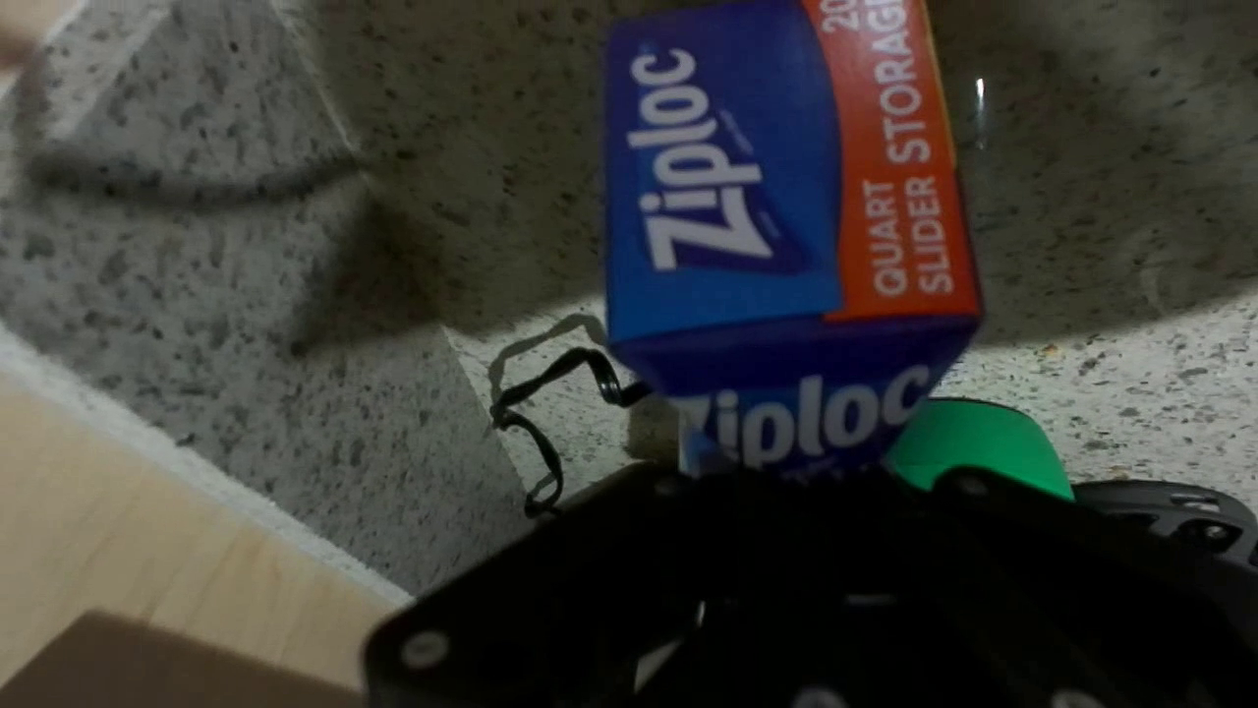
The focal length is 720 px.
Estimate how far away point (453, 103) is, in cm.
20.1
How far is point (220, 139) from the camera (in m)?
0.171
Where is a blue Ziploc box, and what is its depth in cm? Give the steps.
Position in the image: (797, 311)
Edges: (609, 238), (966, 235)
Span in the image = √((966 − 609)² + (238 − 235)²) = 357 px
True span ≈ 4.7 cm
Depth = focal length × true span ÷ span in the image = 720 × 4.7 ÷ 357 = 9.5 cm
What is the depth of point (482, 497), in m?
0.401
